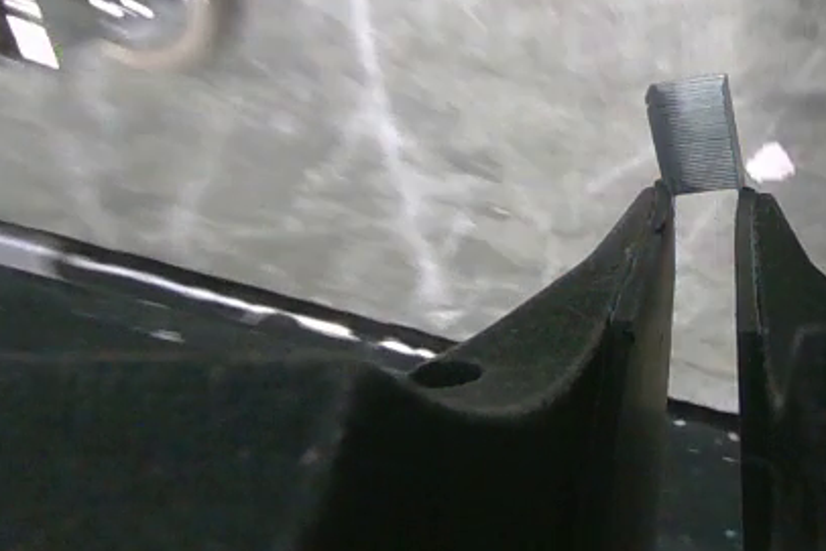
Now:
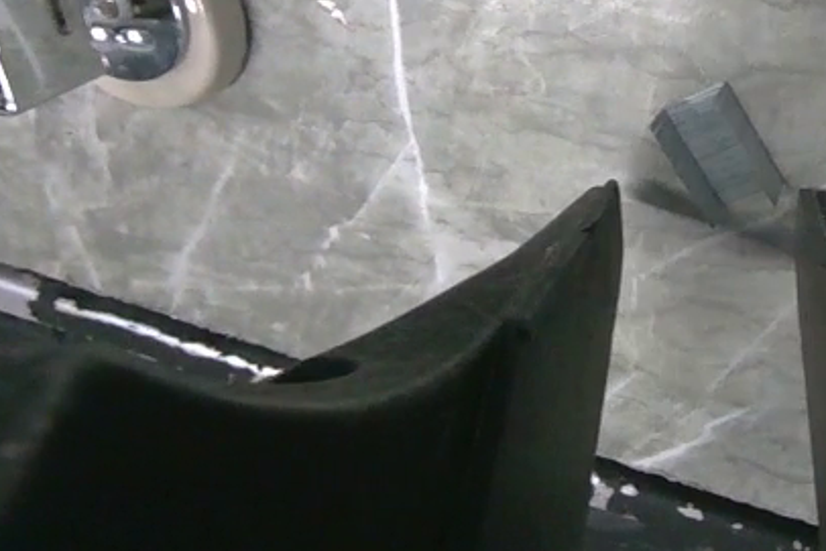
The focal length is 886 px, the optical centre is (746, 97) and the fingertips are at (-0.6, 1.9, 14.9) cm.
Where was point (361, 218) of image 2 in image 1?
[338, 162]
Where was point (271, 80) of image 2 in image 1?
[254, 42]
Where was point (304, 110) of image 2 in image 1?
[284, 68]
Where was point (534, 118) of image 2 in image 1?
[479, 63]
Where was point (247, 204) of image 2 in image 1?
[239, 157]
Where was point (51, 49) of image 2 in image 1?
[66, 29]
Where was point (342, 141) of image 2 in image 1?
[319, 94]
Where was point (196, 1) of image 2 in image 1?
out of view
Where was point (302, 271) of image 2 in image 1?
[290, 215]
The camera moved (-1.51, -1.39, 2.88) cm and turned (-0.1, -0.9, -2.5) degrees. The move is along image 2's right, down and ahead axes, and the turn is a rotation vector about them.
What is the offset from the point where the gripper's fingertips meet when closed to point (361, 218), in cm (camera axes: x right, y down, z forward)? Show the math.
Same point in image 1: (338, 162)
Lens distortion: small
Without the rotation = (338, 162) rotated by (0.1, 0.9, 2.5) degrees = (352, 143)
Disparity in y = 143 - 218 = -75 px
Pixels from centre = 143 - 97 = 46 px
Depth = (focal length * move down - pixels from centre * move ahead) / disparity = (886 * (-1.39) - 46 * 2.88) / (-75) = (-1231.54 - 132.48) / (-75) = -1364.02 / (-75) = 18.2 cm
Right of the camera = (x - centre x) * depth / focal length = (361 - 746) * 18.2 / 886 = -7.9 cm
Down from the camera = (y - centre y) * depth / focal length = (218 - 97) * 18.2 / 886 = 2.5 cm
Offset = (right, down, depth) - fingertips = (-7.9, 2.5, 18.2) - (-0.6, 1.9, 14.9) = (-7.3, 0.6, 3.3) cm
Between the fingers? no
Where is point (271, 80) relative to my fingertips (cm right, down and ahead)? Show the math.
Same point in image 1: (254, 42)
Lens distortion: small
Without the rotation = (254, 42) rotated by (0.1, 0.9, 2.5) degrees = (275, 20)
Disparity in y = 20 - 80 = -60 px
Pixels from centre = 20 - 97 = -77 px
Depth = (focal length * move down - pixels from centre * move ahead) / disparity = (886 * (-1.39) - (-77) * 2.88) / (-60) = (-1231.54 - (-221.76)) / (-60) = -1009.78 / (-60) = 16.8 cm
Right of the camera = (x - centre x) * depth / focal length = (271 - 746) * 16.8 / 886 = -9.0 cm
Down from the camera = (y - centre y) * depth / focal length = (80 - 97) * 16.8 / 886 = -0.3 cm
Offset = (right, down, depth) - fingertips = (-9.0, -0.3, 16.8) - (-0.6, 1.9, 14.9) = (-8.4, -2.2, 1.9) cm
Between the fingers? no
